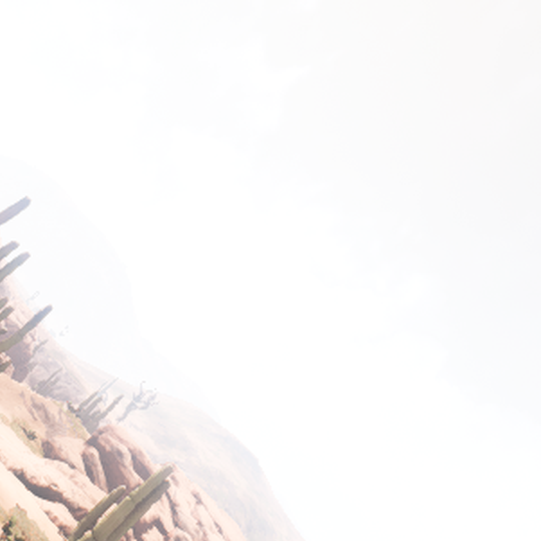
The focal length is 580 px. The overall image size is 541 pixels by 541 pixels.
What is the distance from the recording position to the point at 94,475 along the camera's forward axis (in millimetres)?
25390

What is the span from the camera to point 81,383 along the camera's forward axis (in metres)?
66.6

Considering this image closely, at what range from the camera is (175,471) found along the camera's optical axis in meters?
31.5

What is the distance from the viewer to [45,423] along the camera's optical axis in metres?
27.4

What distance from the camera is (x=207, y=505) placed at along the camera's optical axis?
30.6 meters

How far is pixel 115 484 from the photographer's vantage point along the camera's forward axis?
1010 inches

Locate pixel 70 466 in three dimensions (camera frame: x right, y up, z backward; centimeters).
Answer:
(-863, -806, -2465)

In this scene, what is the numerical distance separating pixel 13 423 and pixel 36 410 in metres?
3.50

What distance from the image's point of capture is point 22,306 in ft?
168

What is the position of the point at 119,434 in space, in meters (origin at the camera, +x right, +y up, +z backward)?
(-7.48, -7.58, -28.07)

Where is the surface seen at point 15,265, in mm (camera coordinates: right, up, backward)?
(-8293, 228, -17605)

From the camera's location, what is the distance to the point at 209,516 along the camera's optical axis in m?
29.5

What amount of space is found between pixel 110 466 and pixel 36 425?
13.2ft

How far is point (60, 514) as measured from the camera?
61.5ft
